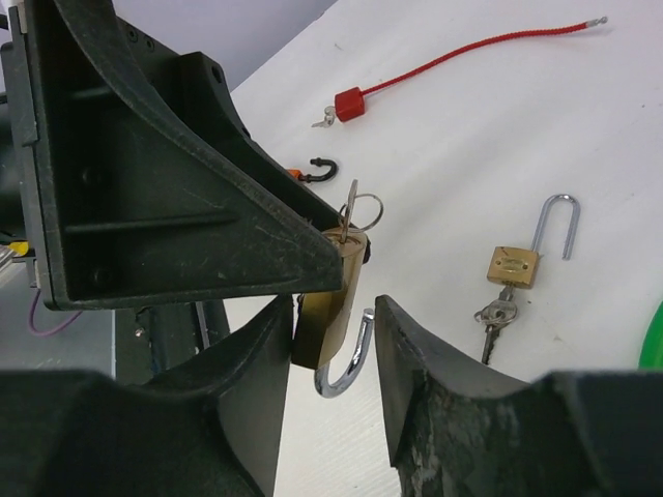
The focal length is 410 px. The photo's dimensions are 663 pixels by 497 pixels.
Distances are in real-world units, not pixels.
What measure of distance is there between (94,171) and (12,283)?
0.862 meters

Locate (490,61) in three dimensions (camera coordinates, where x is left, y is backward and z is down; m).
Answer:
(-0.158, -0.410, -0.196)

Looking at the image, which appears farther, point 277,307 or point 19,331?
point 19,331

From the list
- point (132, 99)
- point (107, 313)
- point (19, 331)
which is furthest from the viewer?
point (19, 331)

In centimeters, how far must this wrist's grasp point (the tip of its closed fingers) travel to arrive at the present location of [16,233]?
12.6

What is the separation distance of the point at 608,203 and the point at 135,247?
0.303 metres

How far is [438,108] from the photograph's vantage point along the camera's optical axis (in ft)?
1.366

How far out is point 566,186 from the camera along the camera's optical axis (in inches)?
12.04

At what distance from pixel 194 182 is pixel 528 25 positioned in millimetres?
431

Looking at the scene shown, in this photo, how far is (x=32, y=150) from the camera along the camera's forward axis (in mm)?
110

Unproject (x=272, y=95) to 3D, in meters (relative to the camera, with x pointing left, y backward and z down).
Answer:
(0.093, -0.606, -0.236)

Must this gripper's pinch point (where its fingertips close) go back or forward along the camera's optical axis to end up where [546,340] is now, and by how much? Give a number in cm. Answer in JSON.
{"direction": "forward", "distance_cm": 11.3}

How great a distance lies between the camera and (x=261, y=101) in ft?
2.023

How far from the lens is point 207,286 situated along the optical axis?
0.395 ft

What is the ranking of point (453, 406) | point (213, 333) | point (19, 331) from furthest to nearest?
1. point (19, 331)
2. point (213, 333)
3. point (453, 406)

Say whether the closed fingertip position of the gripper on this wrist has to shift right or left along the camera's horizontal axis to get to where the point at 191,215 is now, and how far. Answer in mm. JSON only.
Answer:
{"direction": "left", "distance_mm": 41}

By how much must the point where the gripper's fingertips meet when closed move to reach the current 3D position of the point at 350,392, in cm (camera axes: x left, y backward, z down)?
(-1.3, -16.6, 9.0)

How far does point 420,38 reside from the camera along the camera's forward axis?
0.489m

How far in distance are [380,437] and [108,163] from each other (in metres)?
0.250

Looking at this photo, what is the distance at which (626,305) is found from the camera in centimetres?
24.8

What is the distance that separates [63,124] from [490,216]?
0.963 ft

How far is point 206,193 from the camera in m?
0.117

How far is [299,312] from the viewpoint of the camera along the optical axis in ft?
0.427

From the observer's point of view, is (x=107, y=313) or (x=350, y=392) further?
(x=107, y=313)

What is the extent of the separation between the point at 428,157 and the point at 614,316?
21.0 centimetres

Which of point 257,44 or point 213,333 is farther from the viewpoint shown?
point 257,44

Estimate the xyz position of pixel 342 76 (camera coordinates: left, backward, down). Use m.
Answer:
(-0.010, -0.538, -0.236)
